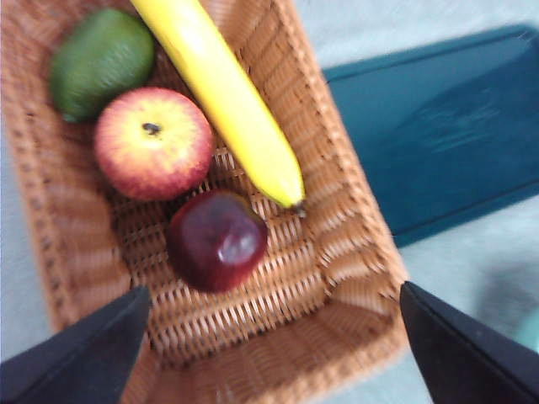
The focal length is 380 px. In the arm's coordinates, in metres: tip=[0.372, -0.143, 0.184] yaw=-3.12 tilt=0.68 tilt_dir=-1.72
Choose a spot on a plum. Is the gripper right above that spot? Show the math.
Plum: at (216, 241)
Going straight down, the gripper lands at: (247, 310)
Offset right in the image ≈ -0.023 m
Offset up in the image ≈ 0.038 m
Image right, in the arm's axes = (cos(yaw), sin(yaw)) = (cos(-3.12), sin(-3.12)) = (-1.000, -0.022)
Image up, in the arm's axes = (-sin(yaw), cos(yaw)) = (0.022, -1.000)
Move = offset right × image right + offset up × image up = -0.023 × (-1.000, -0.022) + 0.038 × (0.022, -1.000) = (0.024, -0.037) m
Goal = tip + move = (0.372, -0.143) + (0.024, -0.037) = (0.396, -0.180) m
Distance to move = √(0.024² + (-0.037)²) = 0.044 m
Lined up (within 0.02 m)? 0.044 ≥ 0.02, so no
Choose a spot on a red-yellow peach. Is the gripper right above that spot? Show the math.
Red-yellow peach: at (153, 143)
Going straight down, the gripper lands at: (247, 310)
Offset right in the image ≈ -0.061 m
Offset up in the image ≈ 0.090 m
Image right, in the arm's axes = (cos(yaw), sin(yaw)) = (cos(-3.12), sin(-3.12)) = (-1.000, -0.022)
Image up, in the arm's axes = (-sin(yaw), cos(yaw)) = (0.022, -1.000)
Move = offset right × image right + offset up × image up = -0.061 × (-1.000, -0.022) + 0.090 × (0.022, -1.000) = (0.063, -0.089) m
Goal = tip + move = (0.372, -0.143) + (0.063, -0.089) = (0.435, -0.232) m
Distance to move = √(0.063² + (-0.089)²) = 0.109 m
Lined up (within 0.02 m)? 0.109 ≥ 0.02, so no
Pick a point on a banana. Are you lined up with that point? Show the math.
Banana: at (223, 101)
Going straight down, the gripper lands at: (247, 310)
Offset right in the image ≈ -0.022 m
Offset up in the image ≈ 0.134 m
Image right, in the arm's axes = (cos(yaw), sin(yaw)) = (cos(-3.12), sin(-3.12)) = (-1.000, -0.022)
Image up, in the arm's axes = (-sin(yaw), cos(yaw)) = (0.022, -1.000)
Move = offset right × image right + offset up × image up = -0.022 × (-1.000, -0.022) + 0.134 × (0.022, -1.000) = (0.025, -0.134) m
Goal = tip + move = (0.372, -0.143) + (0.025, -0.134) = (0.397, -0.277) m
Distance to move = √(0.025² + (-0.134)²) = 0.136 m
Lined up (within 0.02 m)? 0.136 ≥ 0.02, so no
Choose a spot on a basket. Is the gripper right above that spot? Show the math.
Basket: at (337, 244)
Going straight down, the gripper lands at: (247, 310)
Offset right in the image ≈ 0.059 m
Offset up in the image ≈ 0.044 m
Image right, in the arm's axes = (cos(yaw), sin(yaw)) = (cos(-3.12), sin(-3.12)) = (-1.000, -0.022)
Image up, in the arm's axes = (-sin(yaw), cos(yaw)) = (0.022, -1.000)
Move = offset right × image right + offset up × image up = 0.059 × (-1.000, -0.022) + 0.044 × (0.022, -1.000) = (-0.058, -0.045) m
Goal = tip + move = (0.372, -0.143) + (-0.058, -0.045) = (0.314, -0.188) m
Distance to move = √((-0.058)² + (-0.045)²) = 0.073 m
Lined up (within 0.02 m)? 0.073 ≥ 0.02, so no
